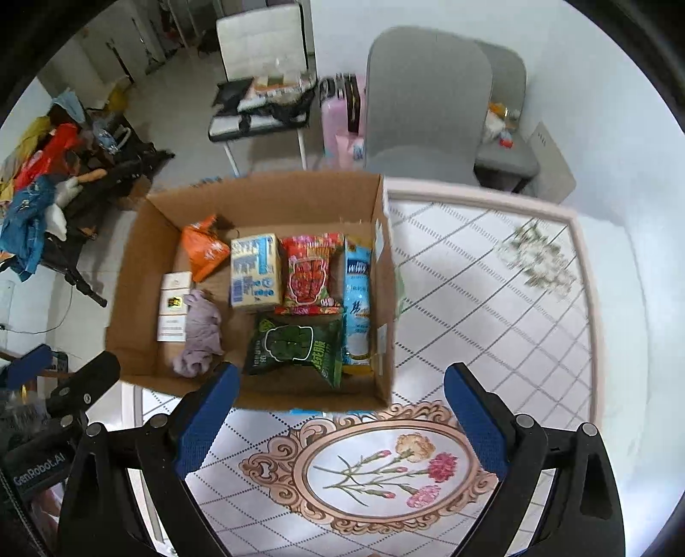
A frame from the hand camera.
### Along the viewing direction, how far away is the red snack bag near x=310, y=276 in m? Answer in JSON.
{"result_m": 0.329}

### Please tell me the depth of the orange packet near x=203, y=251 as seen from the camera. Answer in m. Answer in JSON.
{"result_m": 0.325}

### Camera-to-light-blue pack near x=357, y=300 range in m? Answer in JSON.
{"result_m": 0.321}

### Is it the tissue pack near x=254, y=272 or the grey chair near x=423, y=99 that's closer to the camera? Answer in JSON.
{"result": "tissue pack"}

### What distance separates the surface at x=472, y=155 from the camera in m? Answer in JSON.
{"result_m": 0.754}

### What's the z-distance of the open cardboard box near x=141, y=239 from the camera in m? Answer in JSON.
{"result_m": 0.299}

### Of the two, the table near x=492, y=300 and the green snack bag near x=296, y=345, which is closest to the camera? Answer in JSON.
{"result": "green snack bag"}

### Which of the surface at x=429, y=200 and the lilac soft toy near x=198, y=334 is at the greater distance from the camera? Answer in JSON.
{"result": "surface at x=429, y=200"}

